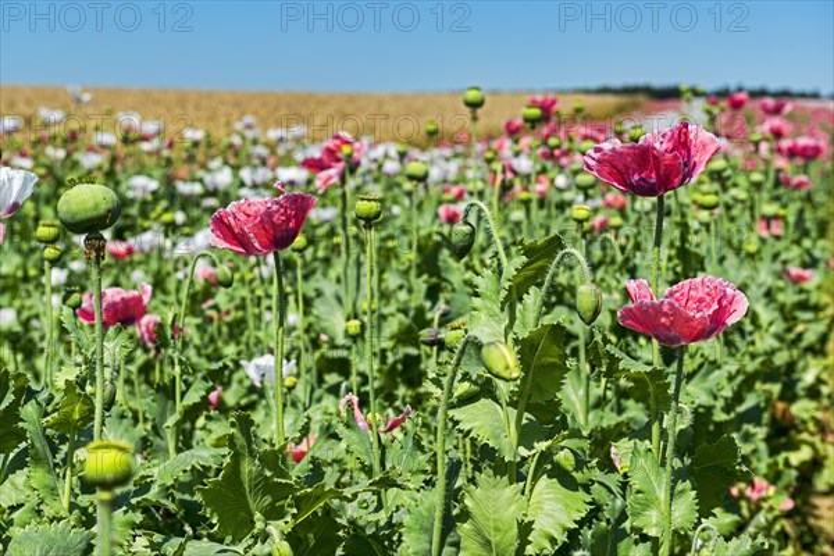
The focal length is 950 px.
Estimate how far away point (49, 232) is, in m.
2.37
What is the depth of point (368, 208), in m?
1.89
